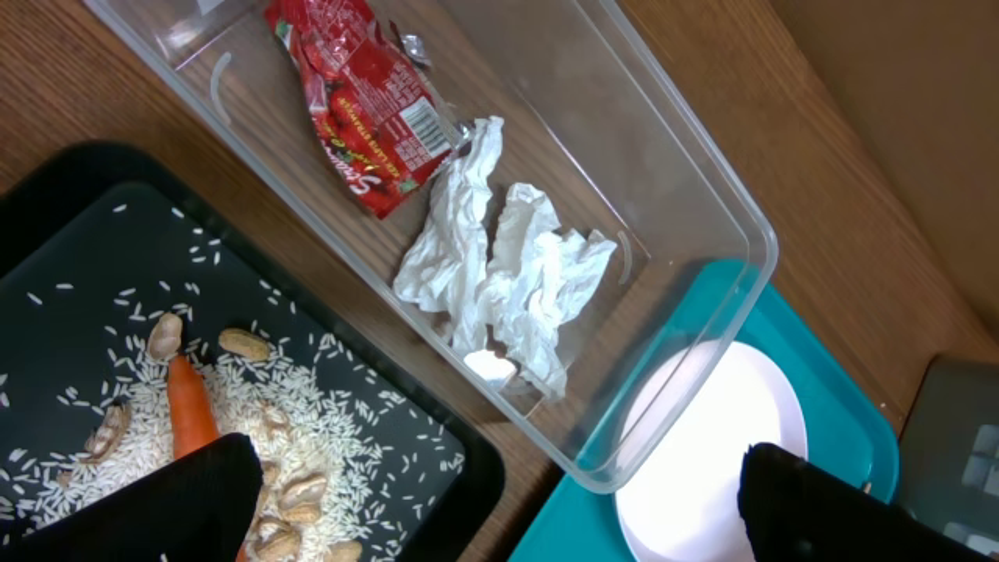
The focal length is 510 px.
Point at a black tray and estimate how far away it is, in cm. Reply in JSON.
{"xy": [64, 244], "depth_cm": 24.4}
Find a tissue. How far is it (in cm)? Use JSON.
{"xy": [442, 272], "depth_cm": 29.7}
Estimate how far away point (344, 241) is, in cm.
29.6
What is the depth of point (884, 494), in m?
0.463
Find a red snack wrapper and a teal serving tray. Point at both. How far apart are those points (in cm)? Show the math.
Red snack wrapper: pixel (376, 119), depth ≈ 28.1 cm
Teal serving tray: pixel (573, 533), depth ≈ 34.9 cm
Offset across the image ≈ 29.0 cm
Depth offset = 34.9 − 28.1 = 6.8 cm
Straight-line distance = √(offset across the image² + depth offset²) = √(29.0² + 6.8²) = 29.8 cm
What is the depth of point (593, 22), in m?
0.263
